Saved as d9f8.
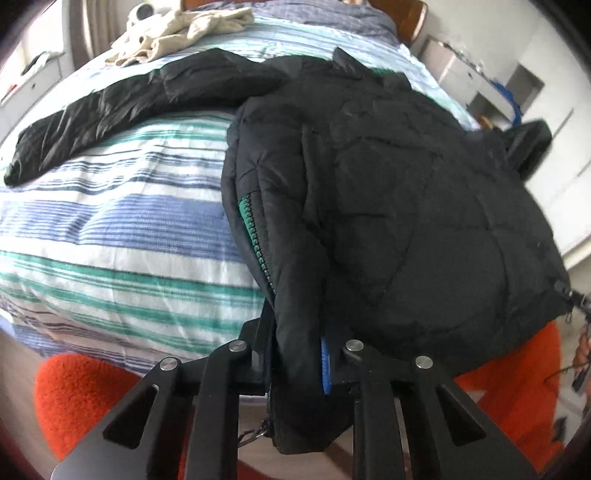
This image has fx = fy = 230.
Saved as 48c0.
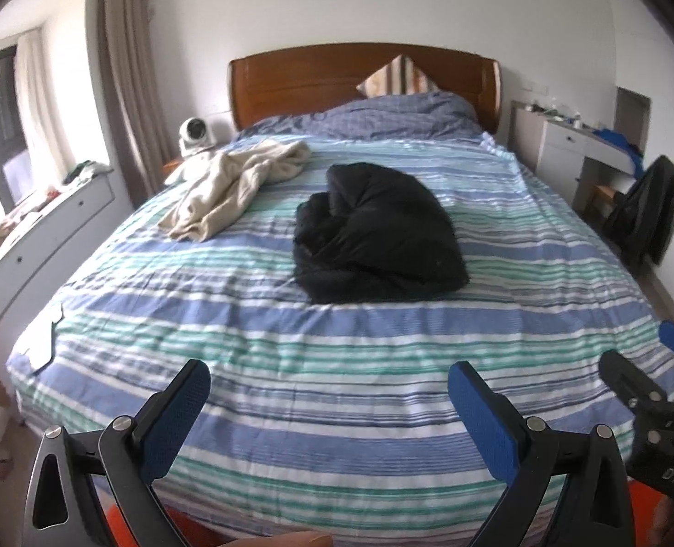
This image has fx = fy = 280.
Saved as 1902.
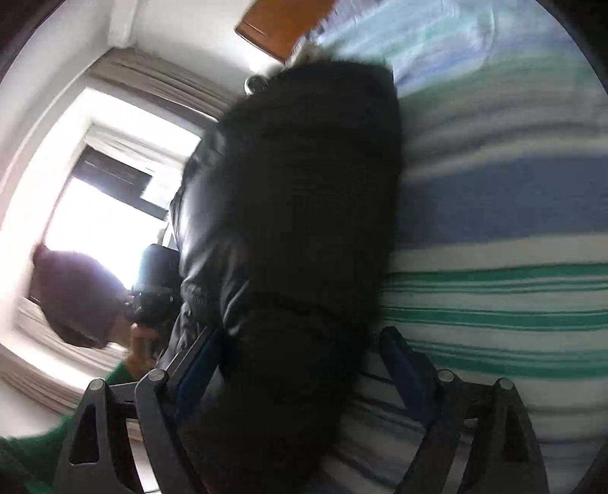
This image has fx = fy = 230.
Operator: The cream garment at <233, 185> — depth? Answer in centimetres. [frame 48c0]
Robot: 76.3 centimeters
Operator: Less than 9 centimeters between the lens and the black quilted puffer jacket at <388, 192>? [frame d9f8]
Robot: No
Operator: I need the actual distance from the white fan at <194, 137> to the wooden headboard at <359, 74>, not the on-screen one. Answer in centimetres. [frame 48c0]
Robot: 124.0 centimeters
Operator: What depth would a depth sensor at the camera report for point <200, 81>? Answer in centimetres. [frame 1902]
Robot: 163.4 centimeters
